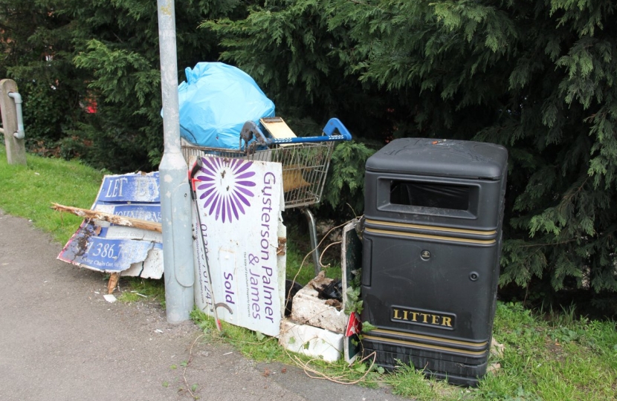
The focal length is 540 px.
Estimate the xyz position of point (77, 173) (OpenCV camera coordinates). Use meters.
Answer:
(-3.89, -0.46, 9.09)

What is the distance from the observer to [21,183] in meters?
7.79

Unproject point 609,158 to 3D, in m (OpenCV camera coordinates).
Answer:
(2.14, -0.30, 3.83)

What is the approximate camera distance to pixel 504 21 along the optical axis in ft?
12.8

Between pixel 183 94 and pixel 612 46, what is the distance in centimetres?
337

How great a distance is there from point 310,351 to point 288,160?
1.51 metres

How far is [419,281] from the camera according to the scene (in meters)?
3.33

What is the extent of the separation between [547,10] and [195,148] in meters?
2.88

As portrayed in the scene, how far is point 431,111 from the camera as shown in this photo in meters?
5.23

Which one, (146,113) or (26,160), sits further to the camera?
(26,160)

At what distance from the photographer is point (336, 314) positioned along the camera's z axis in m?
3.72

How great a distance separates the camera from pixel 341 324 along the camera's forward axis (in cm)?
371

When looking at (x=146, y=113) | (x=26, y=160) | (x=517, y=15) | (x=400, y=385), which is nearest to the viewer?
(x=400, y=385)

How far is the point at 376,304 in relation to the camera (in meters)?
3.47

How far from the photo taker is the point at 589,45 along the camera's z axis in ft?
12.2

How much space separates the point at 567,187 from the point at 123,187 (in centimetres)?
391

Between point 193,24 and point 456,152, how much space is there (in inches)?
191

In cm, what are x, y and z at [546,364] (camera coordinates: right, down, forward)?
(163, 112, 369)

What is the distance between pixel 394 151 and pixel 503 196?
2.47 feet

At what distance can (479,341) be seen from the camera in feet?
10.9

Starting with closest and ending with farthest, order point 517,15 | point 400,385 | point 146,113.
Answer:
point 400,385 < point 517,15 < point 146,113

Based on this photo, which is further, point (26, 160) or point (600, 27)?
point (26, 160)
